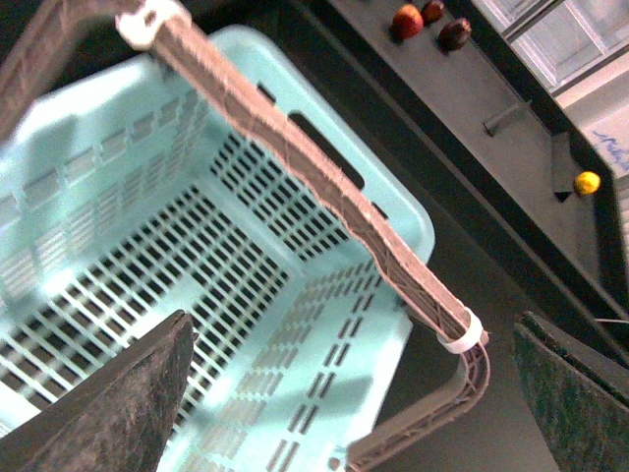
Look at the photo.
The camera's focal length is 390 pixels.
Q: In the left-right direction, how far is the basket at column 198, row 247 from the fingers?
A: 0.145 m left
